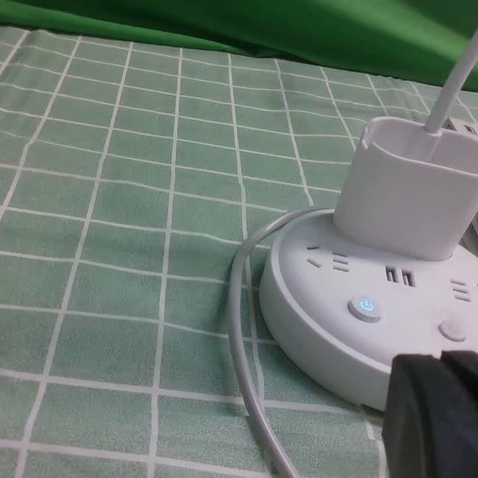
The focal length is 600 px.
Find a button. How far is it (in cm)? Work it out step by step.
Pixel: (364, 309)
Edge pixels: (352, 299), (378, 319)
Apparent span = √((378 - 352)² + (319 - 299)²) = 33 px
Physical span ≈ 1.5 cm
Depth = focal length × physical span / apparent span = 600 × 1.5 / 33 = 27.3 cm
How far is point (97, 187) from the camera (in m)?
0.398
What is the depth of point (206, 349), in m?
0.298
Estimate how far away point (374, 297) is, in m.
0.299
